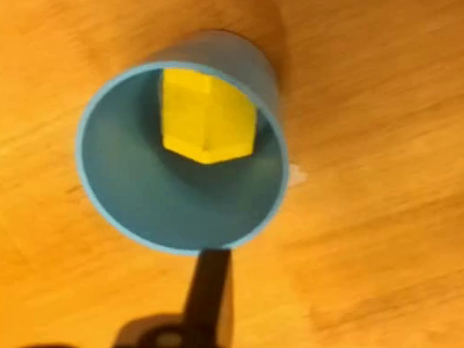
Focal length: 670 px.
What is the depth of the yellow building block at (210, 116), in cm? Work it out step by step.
True size ≈ 4.0 cm
Endpoints: (161, 115), (256, 118)
Size in the image = √((256 − 161)² + (118 − 115)²) = 95 px
Distance = focal length × true size / size in the image = 670 × 4.0 / 95 = 28.2 cm
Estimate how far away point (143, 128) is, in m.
0.306
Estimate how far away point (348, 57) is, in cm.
30.8
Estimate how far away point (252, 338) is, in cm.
39.4
